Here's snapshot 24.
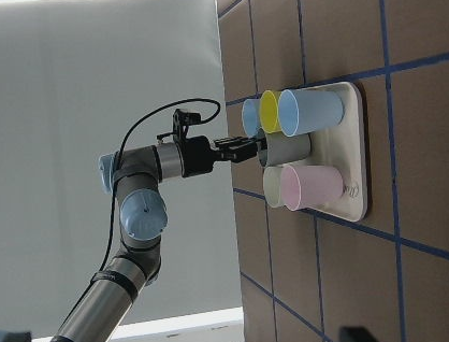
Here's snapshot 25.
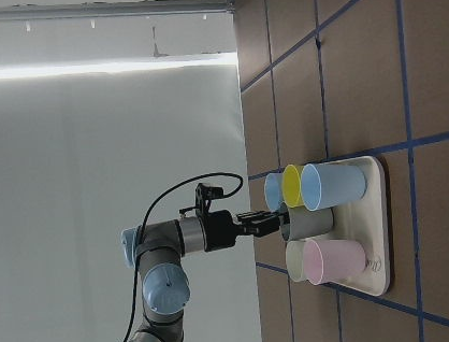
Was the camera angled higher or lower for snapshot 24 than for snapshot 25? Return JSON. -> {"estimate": "lower"}
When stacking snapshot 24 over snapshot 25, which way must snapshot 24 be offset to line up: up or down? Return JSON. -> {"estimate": "down"}
